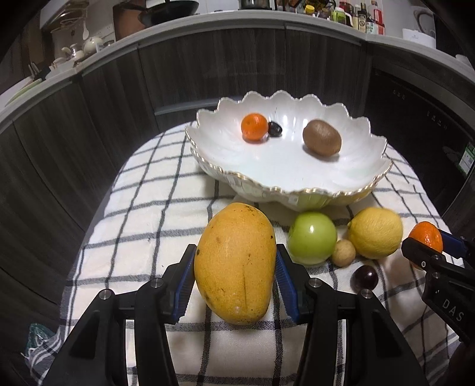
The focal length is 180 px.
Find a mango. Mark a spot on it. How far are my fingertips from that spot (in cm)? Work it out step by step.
Where the fingertips would meet: at (235, 249), depth ≈ 13.1 cm
Mango: at (236, 249), depth ≈ 9.5 cm
Ahead = object depth - fingertip depth = 9.5 - 13.1 = -3.6 cm
Right of the fingertips ≈ 0.1 cm
Down from the fingertips ≈ -0.9 cm
Total distance = sqrt(ahead^2 + right^2 + down^2) = sqrt((-3.6)^2 + 0.1^2 + (-0.9)^2) = 3.7 cm
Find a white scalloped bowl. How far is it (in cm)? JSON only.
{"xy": [274, 169], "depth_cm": 25.1}
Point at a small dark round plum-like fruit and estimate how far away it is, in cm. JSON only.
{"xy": [365, 276], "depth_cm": 12.3}
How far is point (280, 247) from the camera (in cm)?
10.9
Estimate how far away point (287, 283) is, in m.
0.080
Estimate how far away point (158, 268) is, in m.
0.166
